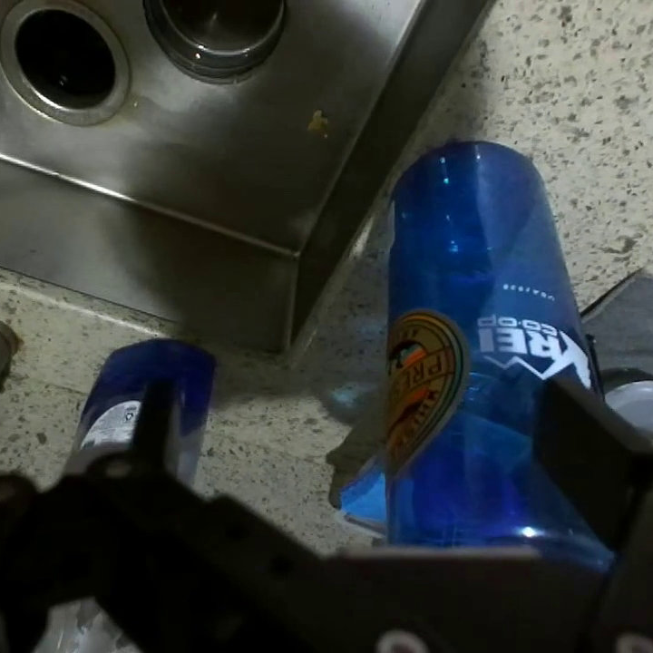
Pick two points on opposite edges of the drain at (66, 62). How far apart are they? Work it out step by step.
Physical size ≈ 11.3 cm
Opposite edges: (1, 62), (127, 62)
Apparent size = 127 - 1 = 126 px
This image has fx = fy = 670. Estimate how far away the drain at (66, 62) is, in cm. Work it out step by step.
Distance from the camera = focal length × physical size / apparent size = 670 × 11.3 / 126 = 60.1 cm
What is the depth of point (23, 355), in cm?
61.2
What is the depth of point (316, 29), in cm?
51.4
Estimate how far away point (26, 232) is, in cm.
59.5
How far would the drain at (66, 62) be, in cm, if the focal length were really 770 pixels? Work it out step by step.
Distance from the camera = focal length × physical size / apparent size = 770 × 11.3 / 126 = 69.1 cm
